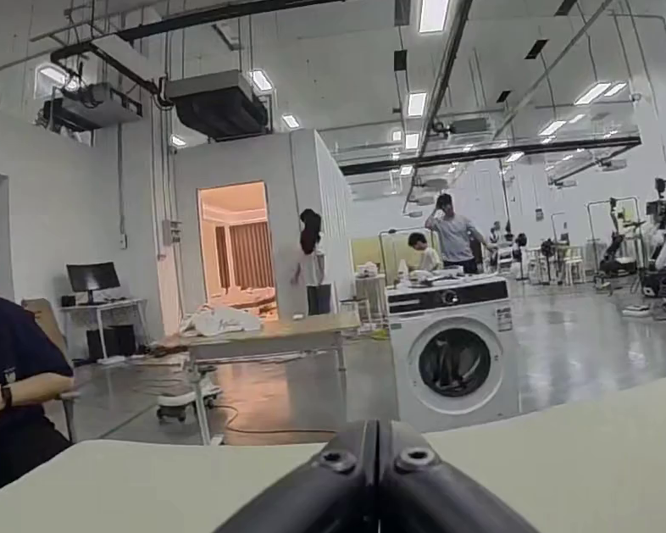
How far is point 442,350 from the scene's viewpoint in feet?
7.706

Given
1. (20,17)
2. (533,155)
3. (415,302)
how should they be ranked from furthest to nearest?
(533,155), (20,17), (415,302)

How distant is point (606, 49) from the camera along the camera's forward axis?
6.965 metres

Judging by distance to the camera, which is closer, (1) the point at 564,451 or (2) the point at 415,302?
(1) the point at 564,451

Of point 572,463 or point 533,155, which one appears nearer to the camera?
point 572,463

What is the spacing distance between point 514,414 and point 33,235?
18.231 feet

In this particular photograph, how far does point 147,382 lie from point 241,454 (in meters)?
3.972

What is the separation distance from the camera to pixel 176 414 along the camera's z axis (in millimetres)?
3253

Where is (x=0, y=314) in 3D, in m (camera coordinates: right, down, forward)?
(-1.080, 0.181, 1.332)

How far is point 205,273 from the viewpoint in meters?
7.399

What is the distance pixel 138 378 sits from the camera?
491.4cm

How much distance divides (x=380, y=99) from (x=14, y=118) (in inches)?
250.85

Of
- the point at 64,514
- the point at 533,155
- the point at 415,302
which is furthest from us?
the point at 533,155

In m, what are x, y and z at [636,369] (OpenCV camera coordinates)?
(2.168, 0.804, 2.979)

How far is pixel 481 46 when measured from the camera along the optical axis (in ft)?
27.029

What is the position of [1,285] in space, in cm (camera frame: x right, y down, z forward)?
(-388.8, 31.9, 482.0)

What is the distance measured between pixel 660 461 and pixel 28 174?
21.068 ft

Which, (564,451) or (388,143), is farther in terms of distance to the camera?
(388,143)

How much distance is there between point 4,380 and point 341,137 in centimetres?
811.2

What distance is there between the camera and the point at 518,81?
8.449 meters

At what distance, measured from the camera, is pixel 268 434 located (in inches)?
115.40

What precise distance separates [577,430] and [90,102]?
6.553 m

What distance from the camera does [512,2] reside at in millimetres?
7190
